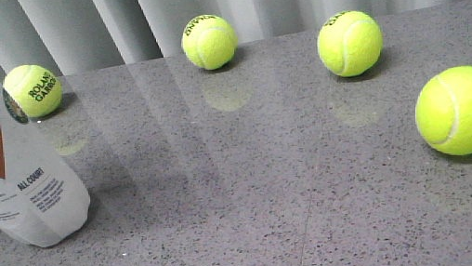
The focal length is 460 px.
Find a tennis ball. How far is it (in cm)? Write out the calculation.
Pixel: (463, 104)
Edges: (462, 66), (462, 154)
Size in pixels = 154 - 66 = 88 px
Physical size ≈ 6.5 cm
Distance = focal length × physical size / size in pixels = 460 × 6.5 / 88 = 34.0 cm
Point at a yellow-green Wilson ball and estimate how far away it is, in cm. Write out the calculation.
Pixel: (349, 39)
Edges: (326, 66), (373, 20)
Size in pixels = √((373 - 326)² + (66 - 20)²) = 66 px
Physical size ≈ 6.5 cm
Distance = focal length × physical size / size in pixels = 460 × 6.5 / 66 = 45.3 cm
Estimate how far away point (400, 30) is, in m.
0.56
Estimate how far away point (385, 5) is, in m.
0.61
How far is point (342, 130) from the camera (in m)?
0.43
